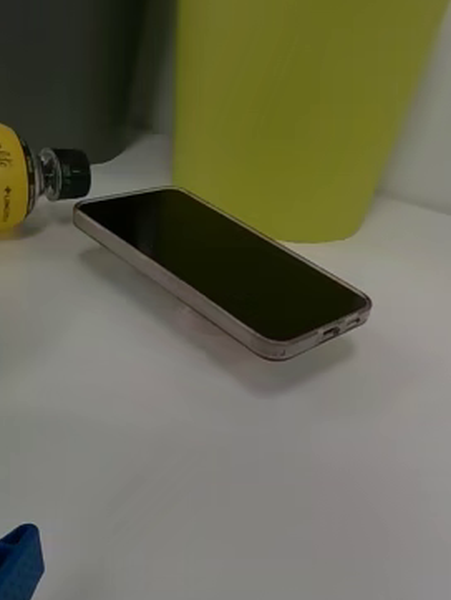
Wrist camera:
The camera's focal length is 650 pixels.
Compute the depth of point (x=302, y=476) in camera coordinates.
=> From where the picture was taken, point (x=302, y=476) is about 0.267 m away.
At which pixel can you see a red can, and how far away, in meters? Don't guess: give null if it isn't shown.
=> null
